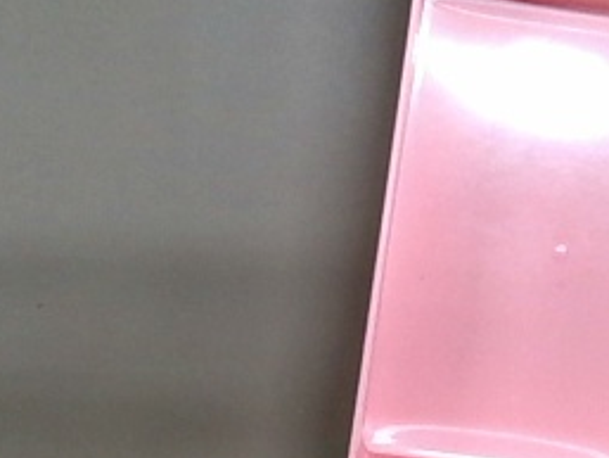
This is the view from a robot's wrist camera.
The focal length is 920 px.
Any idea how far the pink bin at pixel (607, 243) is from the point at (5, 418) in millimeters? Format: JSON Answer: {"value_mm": 420}
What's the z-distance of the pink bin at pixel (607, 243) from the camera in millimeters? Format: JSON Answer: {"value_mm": 587}
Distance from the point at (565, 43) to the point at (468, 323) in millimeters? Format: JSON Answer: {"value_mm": 184}
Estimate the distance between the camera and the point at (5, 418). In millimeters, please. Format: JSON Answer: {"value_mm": 625}
